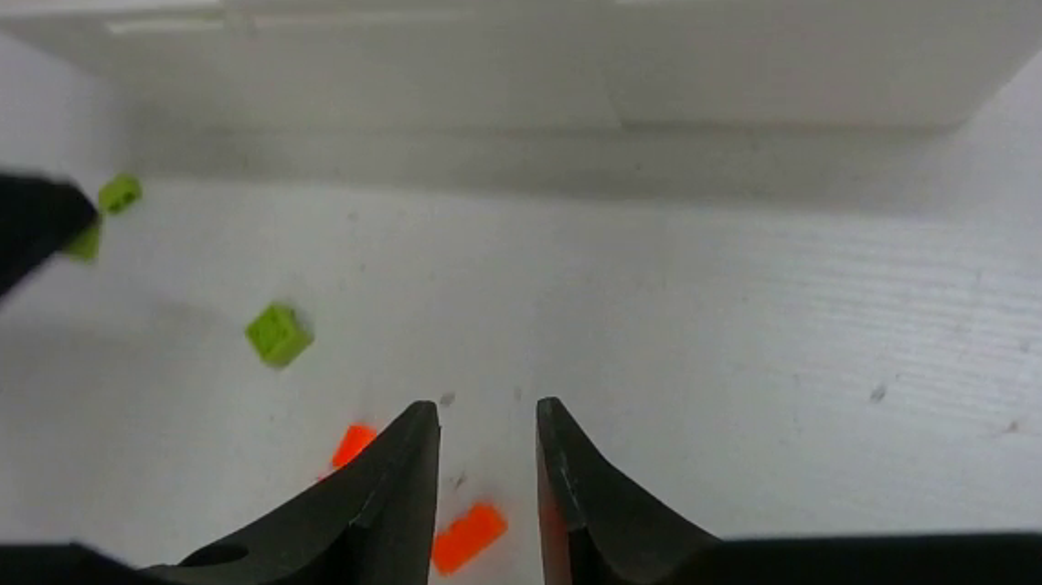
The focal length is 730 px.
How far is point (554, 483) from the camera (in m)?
0.097
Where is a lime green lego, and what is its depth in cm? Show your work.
Pixel: (278, 335)
Edges: (260, 315), (297, 356)
Apparent span = sqrt((297 - 260)^2 + (356 - 315)^2) = 55 px
Actual span: about 1.9 cm
Depth = focal length * actual span / apparent span = 730 * 1.9 / 55 = 25.2 cm
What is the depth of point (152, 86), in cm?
25.3
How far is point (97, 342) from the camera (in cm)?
29.2
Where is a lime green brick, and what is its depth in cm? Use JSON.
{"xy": [119, 192], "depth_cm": 29.5}
